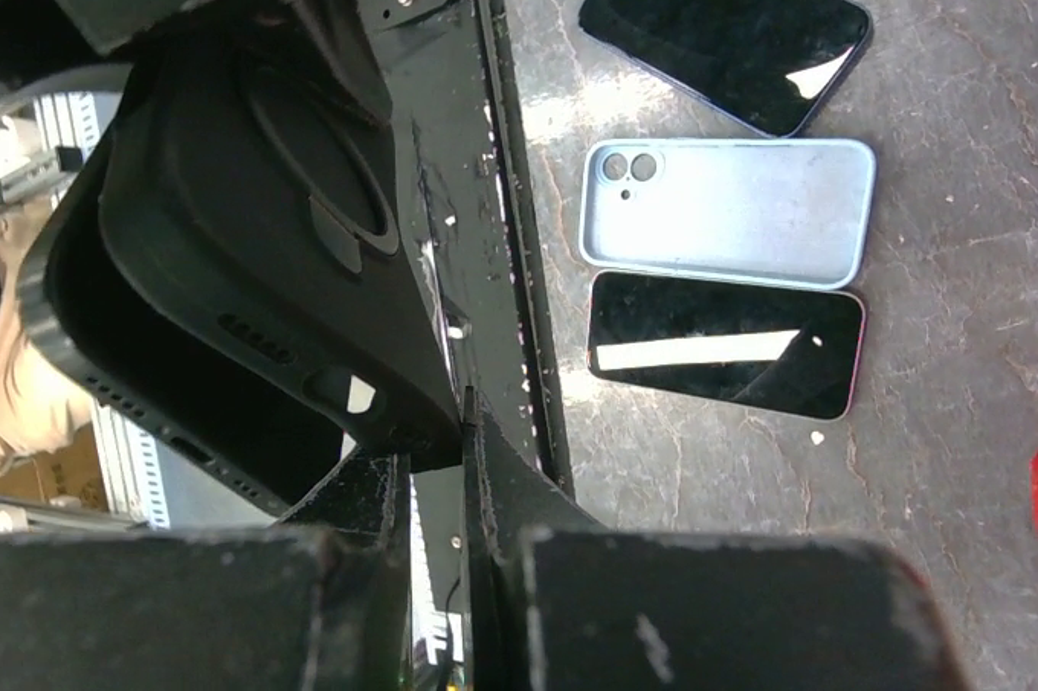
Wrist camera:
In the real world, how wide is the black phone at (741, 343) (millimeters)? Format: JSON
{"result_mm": 67}
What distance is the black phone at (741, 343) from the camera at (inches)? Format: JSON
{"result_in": 14.5}
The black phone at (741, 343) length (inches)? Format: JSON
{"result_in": 5.7}
